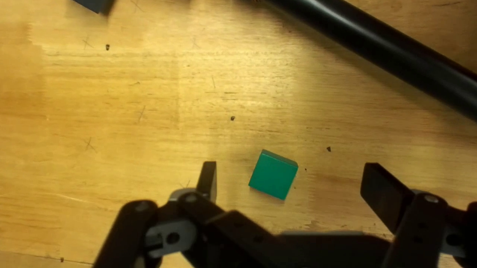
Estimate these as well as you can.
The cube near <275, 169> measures 3.3 centimetres across.
